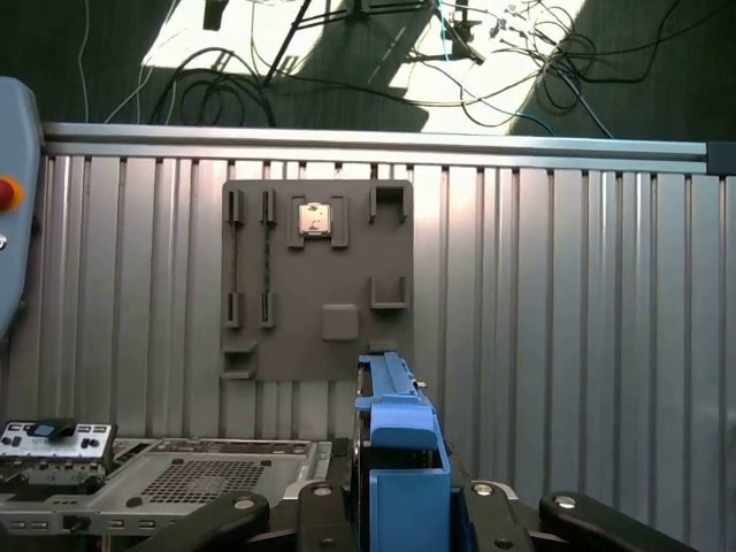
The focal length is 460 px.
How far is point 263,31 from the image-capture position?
53.71 inches

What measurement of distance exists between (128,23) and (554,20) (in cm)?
129.9

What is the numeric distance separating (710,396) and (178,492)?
22.03 inches

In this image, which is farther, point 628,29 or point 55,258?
point 628,29

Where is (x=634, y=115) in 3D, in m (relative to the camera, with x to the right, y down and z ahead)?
(0.819, -0.512, 1.384)

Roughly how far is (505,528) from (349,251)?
41.6cm

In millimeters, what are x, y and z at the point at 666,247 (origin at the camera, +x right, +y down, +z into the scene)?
(340, -39, 513)

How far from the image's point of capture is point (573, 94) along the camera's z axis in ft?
4.534

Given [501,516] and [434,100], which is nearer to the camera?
[501,516]

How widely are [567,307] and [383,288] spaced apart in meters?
0.209

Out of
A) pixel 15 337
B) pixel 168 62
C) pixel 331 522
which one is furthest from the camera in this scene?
pixel 168 62

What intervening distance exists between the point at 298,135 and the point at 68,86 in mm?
1256

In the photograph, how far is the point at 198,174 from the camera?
50.8 cm

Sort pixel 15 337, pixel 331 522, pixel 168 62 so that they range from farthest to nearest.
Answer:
pixel 168 62 > pixel 15 337 > pixel 331 522

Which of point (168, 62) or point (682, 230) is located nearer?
point (682, 230)

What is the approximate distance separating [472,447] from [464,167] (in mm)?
314

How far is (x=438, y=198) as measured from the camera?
51.0 cm

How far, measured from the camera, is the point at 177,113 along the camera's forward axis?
4.456 feet

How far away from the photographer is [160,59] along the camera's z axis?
1359 mm

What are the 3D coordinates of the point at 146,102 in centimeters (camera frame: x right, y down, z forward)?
(-66.7, -53.9, 135.7)

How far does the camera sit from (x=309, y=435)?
1.631 feet

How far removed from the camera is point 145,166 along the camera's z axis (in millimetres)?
504

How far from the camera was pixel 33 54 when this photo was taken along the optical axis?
53.33 inches
